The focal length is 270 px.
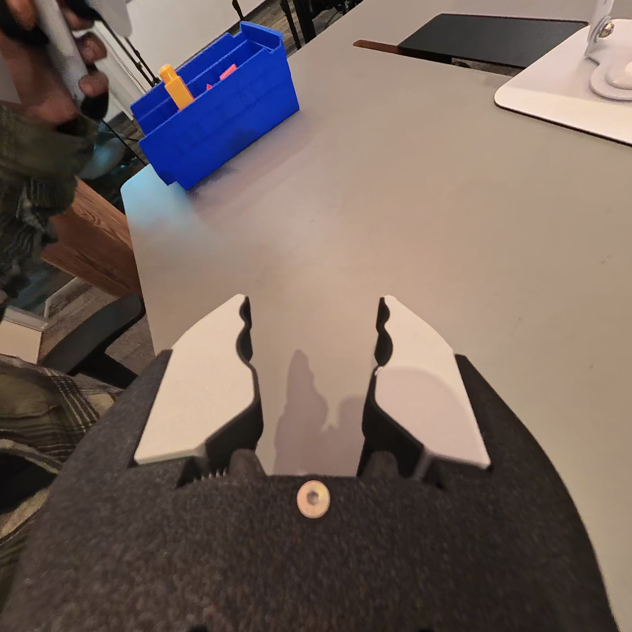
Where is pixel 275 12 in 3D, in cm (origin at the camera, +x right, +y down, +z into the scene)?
(-52.3, -391.2, 341.2)

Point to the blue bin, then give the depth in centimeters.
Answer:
(219,136), 46.5 centimeters

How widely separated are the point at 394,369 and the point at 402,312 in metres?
0.04

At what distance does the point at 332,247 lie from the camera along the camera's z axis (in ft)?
1.04

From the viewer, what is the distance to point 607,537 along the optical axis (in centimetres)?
14.9

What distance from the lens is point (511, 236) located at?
24.7 cm

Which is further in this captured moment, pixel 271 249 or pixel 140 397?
pixel 271 249

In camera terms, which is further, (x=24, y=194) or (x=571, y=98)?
(x=24, y=194)

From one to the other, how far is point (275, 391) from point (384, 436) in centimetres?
20.2

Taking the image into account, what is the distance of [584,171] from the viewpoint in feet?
0.82

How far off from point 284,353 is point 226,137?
1.394 feet

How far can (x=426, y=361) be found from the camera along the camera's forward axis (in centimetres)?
8.7

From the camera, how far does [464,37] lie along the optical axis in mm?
414

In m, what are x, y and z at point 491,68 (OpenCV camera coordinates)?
(0.247, -0.347, 0.372)

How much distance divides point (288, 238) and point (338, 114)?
263 millimetres

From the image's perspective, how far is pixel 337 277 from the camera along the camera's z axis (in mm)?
295

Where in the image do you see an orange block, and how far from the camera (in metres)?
(176, 90), 0.471 metres

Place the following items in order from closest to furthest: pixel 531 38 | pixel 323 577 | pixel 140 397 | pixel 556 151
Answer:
pixel 323 577 < pixel 140 397 < pixel 556 151 < pixel 531 38

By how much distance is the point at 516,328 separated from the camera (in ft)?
0.69
